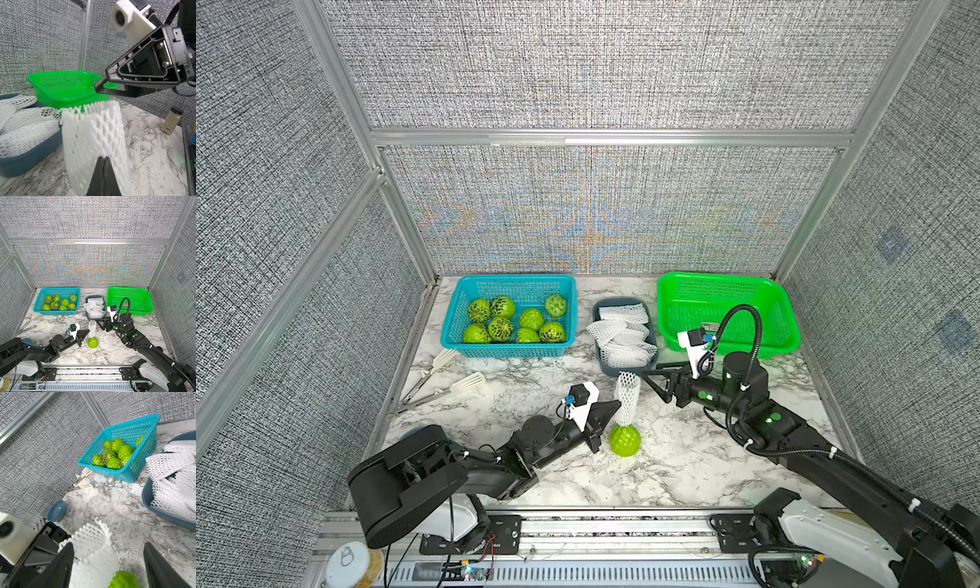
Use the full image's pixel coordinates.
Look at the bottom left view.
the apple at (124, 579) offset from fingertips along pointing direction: 0.055 meters
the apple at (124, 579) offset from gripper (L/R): 0.026 meters right
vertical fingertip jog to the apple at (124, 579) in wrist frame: 0.161 meters down
